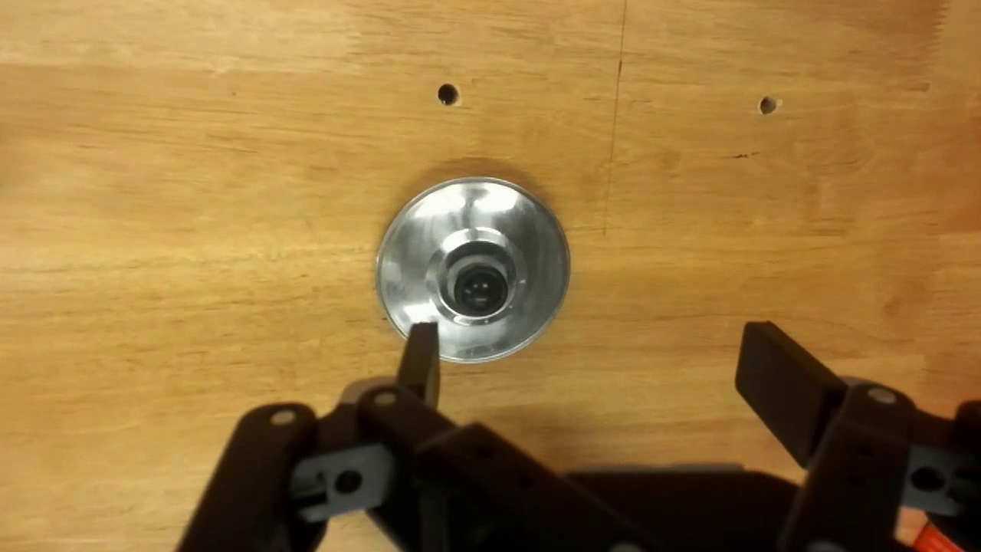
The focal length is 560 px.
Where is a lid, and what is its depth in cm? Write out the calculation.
Location: (414, 244)
Endpoints: (392, 222), (555, 314)
Size in the image = √((555 − 392)² + (314 − 222)²) = 187 px
Real size ≈ 9.3 cm
Distance = focal length × real size ÷ size in the image = 560 × 9.3 ÷ 187 = 27.9 cm
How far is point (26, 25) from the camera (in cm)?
22.0
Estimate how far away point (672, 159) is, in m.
0.28
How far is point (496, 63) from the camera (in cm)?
25.1
